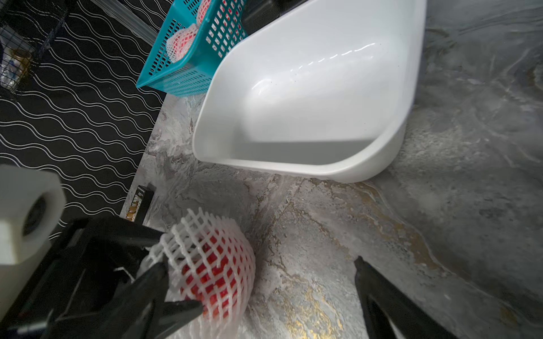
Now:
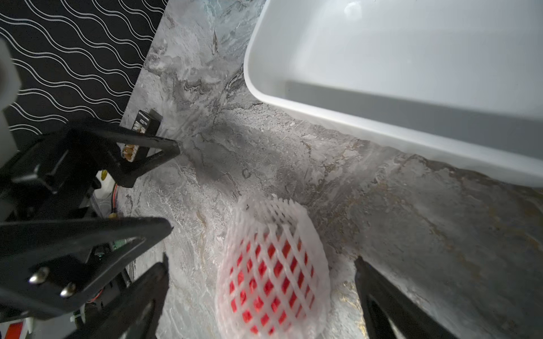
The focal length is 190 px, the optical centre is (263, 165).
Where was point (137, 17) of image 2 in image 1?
[141, 117]
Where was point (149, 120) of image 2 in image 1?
[144, 192]
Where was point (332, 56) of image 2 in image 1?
[257, 121]
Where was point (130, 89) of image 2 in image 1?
[134, 170]
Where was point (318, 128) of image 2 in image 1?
[252, 172]
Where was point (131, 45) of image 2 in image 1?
[136, 137]
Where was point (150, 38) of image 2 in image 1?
[151, 129]
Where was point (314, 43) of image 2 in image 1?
[247, 114]
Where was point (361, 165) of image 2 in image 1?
[278, 192]
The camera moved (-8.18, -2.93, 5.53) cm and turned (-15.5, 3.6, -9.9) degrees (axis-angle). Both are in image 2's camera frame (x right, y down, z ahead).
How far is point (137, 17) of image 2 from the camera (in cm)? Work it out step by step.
Match in image 1: (141, 117)
Lens distortion: small, but non-square pixels can throw off triangulation
Depth by eye ~ 52.1 cm
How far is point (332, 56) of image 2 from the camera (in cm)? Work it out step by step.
Match in image 1: (257, 121)
Lens distortion: small, but non-square pixels can throw off triangulation
Depth by eye ~ 20.1 cm
